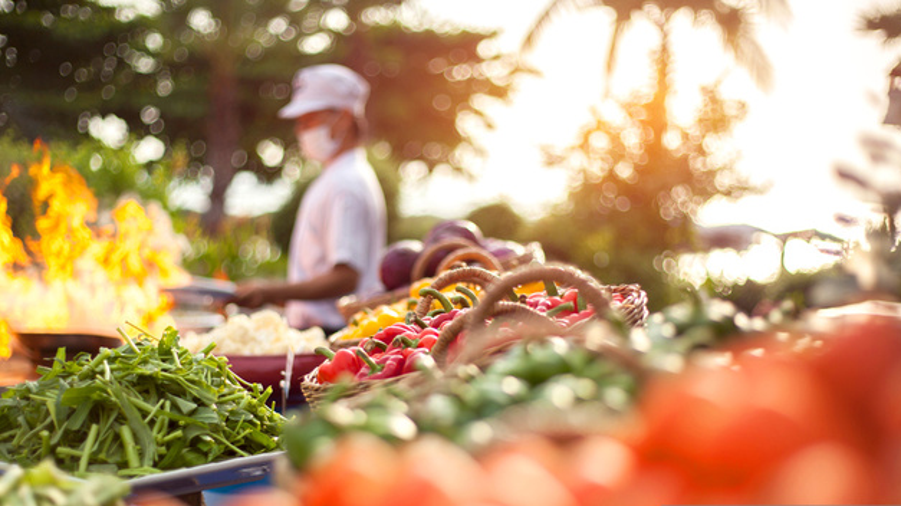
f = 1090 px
Query: Give an estimate of the distance between the spot at pixel <355, 197> and the white cap near <326, 91>. Measure in centimetres. Leave out the unit.
Result: 40
Query: What's the distance to the blurred man from the camera position? Measure in centimetres. Leave out the unit.
Result: 330
Query: What is the true 3D distance from the spot at pixel <848, 227> to the blurred man near <328, 206>? Measure in centimetres. Leave out the unit.
Result: 195
Query: Is the white cap less than 250 centimeters from the camera?
Result: no
Query: Depth of the spot at pixel <355, 197> from the viewer? Measure in centimetres. Leave out the unit.
Result: 324
